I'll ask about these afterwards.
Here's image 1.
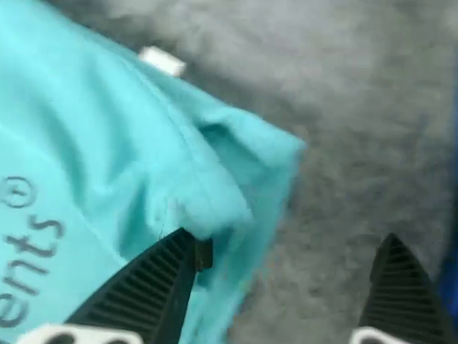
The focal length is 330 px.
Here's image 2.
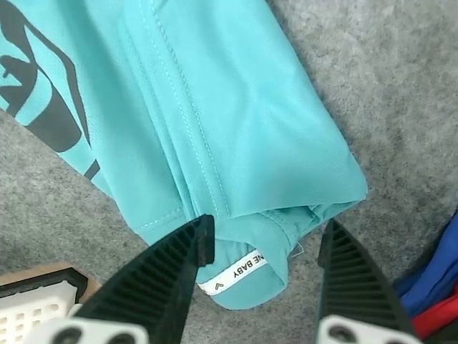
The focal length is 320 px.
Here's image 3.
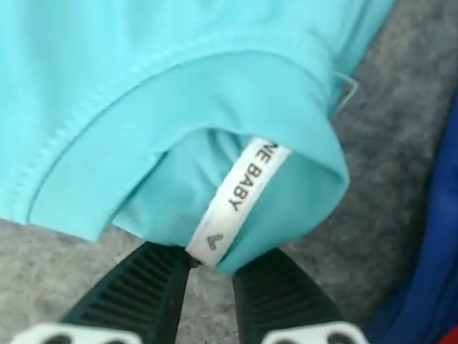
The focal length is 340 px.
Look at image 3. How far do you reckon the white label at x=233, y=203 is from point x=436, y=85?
About 0.076 m apart.
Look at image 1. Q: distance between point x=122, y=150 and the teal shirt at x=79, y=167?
Around 0.018 m.
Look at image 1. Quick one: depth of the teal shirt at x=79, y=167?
That's 0.129 m.
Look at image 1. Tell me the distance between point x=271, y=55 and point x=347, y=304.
Close to 0.123 m.
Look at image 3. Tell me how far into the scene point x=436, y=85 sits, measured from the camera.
0.110 m, roughly.
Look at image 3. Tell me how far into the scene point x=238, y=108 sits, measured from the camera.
It's about 0.098 m away.
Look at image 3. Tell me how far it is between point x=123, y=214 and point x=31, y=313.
Straight line: 0.064 m.
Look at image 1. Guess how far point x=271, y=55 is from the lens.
Point x=271, y=55 sits about 0.141 m away.
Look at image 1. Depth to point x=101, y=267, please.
Maybe 0.138 m.
